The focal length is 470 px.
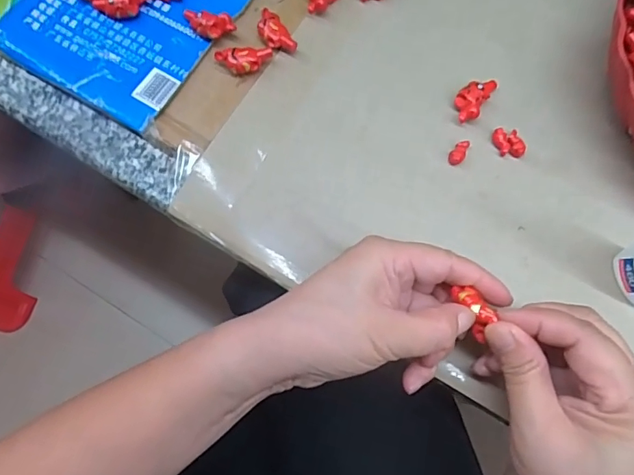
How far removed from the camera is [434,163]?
12.09 inches

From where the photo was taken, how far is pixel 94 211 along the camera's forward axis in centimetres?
105.3

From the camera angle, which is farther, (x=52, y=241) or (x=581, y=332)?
(x=52, y=241)

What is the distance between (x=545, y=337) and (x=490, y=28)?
0.742 ft

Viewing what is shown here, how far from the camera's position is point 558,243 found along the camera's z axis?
284 mm

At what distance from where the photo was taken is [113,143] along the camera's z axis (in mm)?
326

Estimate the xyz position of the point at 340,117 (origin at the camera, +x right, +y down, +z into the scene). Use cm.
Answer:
(1.6, -8.1, 31.9)

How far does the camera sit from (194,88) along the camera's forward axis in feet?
1.081

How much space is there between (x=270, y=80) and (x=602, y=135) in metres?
0.225

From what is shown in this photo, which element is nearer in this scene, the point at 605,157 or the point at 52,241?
the point at 605,157

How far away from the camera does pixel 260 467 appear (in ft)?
0.904

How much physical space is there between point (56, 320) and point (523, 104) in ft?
3.656

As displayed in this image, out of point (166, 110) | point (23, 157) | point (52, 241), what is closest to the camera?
point (166, 110)

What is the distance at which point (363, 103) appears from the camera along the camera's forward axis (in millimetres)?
321

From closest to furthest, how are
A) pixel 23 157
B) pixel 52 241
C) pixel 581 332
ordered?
pixel 581 332, pixel 23 157, pixel 52 241

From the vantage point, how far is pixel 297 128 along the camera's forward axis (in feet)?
1.042

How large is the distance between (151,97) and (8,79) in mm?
115

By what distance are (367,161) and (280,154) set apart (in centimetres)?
5.7

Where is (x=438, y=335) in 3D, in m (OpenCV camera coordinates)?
(0.056, 0.045, 0.219)

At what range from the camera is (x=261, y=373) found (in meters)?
0.231

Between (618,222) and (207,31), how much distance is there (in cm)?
29.3

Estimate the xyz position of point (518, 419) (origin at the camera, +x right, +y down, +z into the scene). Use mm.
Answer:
(94, 85, 221)
